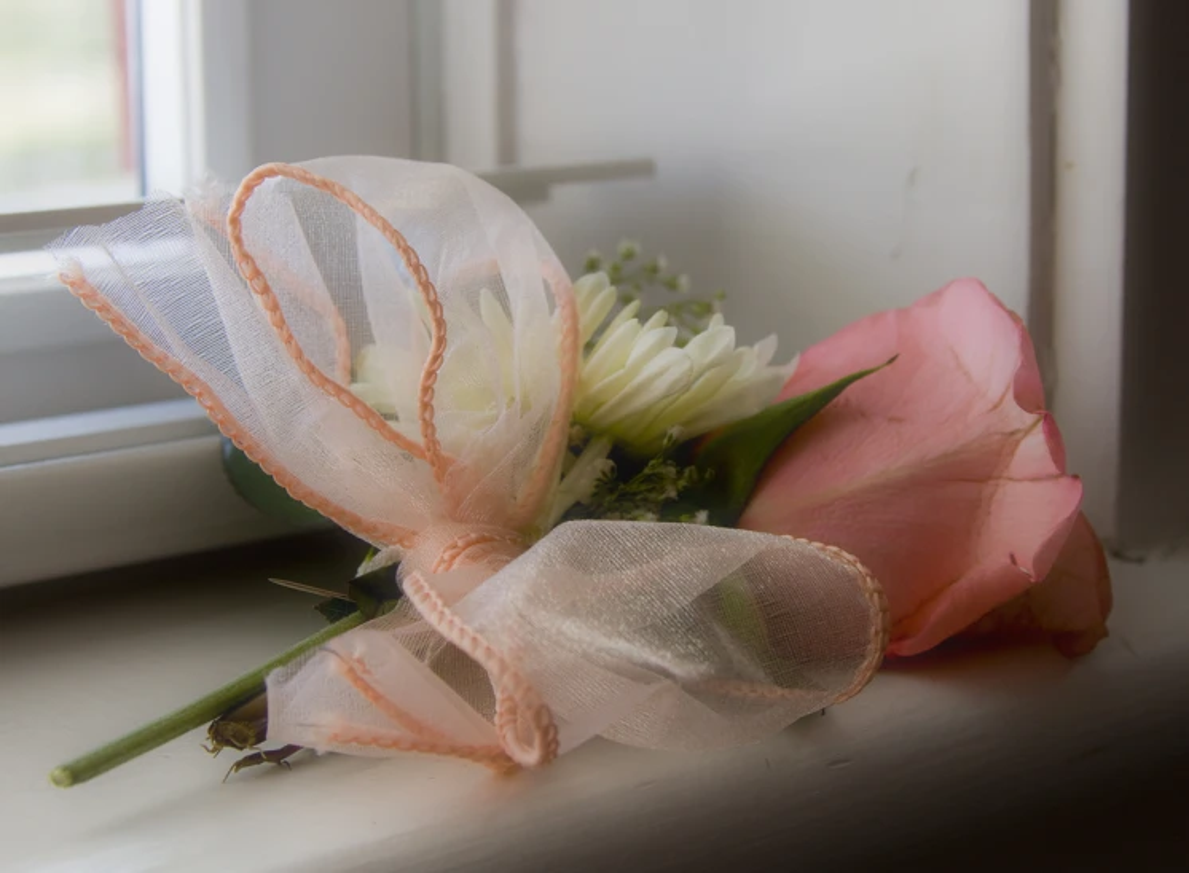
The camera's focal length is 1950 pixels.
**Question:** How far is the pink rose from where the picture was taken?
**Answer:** The pink rose sits about 12.5 inches away.

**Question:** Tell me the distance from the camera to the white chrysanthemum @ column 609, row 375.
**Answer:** 12.6 inches or so.

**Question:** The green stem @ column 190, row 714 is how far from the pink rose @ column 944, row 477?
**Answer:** Approximately 4.9 inches.

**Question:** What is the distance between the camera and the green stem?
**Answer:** Roughly 11.6 inches.

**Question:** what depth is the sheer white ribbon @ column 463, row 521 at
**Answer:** 12.1 inches, roughly.

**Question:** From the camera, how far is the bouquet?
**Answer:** 12.8 inches or so.

